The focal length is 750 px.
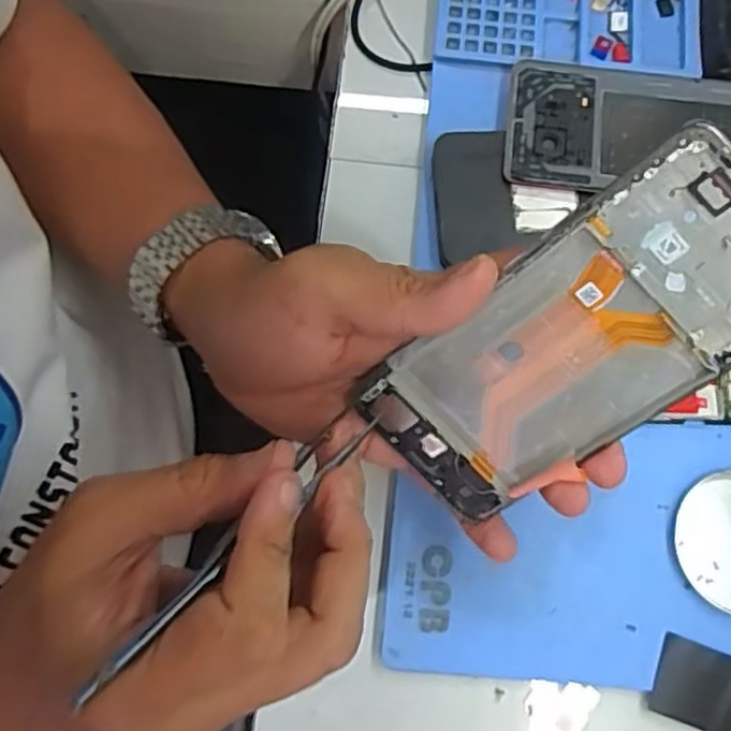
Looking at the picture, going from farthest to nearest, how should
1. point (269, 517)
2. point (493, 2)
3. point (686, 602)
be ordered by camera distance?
point (493, 2) > point (686, 602) > point (269, 517)

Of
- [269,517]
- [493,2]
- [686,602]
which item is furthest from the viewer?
[493,2]

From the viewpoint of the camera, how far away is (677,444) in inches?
14.54

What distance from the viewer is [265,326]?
26.6 cm

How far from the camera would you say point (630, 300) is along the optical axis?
250 mm

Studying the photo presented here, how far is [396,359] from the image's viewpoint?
28.1 centimetres

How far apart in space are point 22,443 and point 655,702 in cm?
30.4

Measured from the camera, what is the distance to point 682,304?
0.803 feet

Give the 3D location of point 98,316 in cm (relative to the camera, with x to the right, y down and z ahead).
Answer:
(-13.9, -2.8, 40.2)

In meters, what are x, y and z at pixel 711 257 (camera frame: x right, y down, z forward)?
(0.112, -0.035, 0.235)

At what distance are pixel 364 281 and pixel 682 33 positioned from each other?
0.950ft

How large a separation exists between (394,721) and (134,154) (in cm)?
28.1

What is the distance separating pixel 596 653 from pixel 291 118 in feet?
1.370

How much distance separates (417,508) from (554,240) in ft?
0.551

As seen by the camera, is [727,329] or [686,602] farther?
[686,602]

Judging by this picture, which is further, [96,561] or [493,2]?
[493,2]

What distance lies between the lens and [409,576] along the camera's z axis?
0.360 m

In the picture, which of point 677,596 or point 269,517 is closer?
point 269,517

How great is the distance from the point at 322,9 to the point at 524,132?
6.00 inches

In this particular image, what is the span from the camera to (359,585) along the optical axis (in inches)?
9.86

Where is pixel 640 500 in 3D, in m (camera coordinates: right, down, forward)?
(0.133, 0.063, 0.366)

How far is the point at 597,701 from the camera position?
35.9 cm

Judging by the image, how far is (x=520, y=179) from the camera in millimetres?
381
